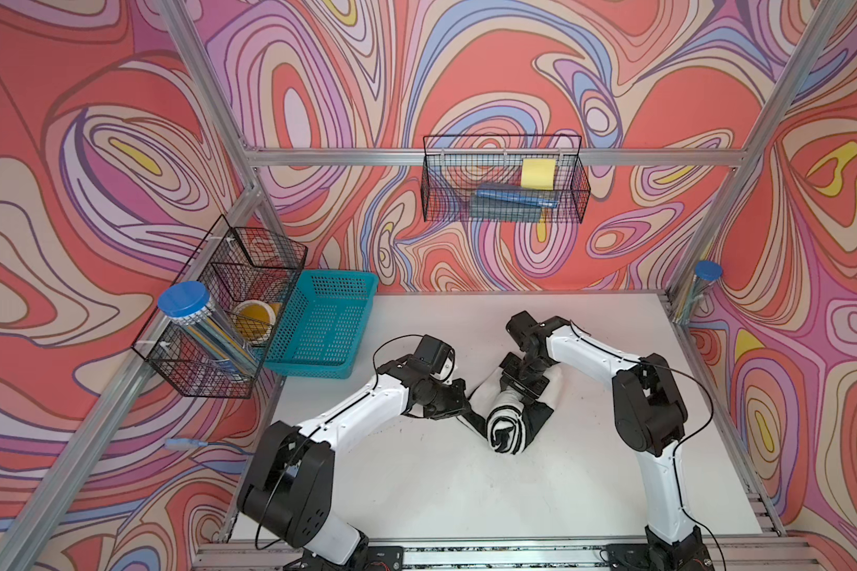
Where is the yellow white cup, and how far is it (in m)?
(254, 322), 0.716 m
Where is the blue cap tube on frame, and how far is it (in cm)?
(706, 273), 103.7 cm
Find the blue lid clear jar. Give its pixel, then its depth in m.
(187, 304), 0.574 m
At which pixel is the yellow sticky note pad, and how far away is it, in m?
(536, 173), 0.909 m
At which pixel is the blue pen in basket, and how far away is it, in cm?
(503, 195), 89.4 cm
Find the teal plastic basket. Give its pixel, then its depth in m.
(319, 332), 1.129 m
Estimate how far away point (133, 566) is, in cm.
62.6
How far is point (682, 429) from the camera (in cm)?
59.0
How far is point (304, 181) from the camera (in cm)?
96.8
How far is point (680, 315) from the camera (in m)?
1.16
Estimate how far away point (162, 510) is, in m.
0.69
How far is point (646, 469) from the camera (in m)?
0.61
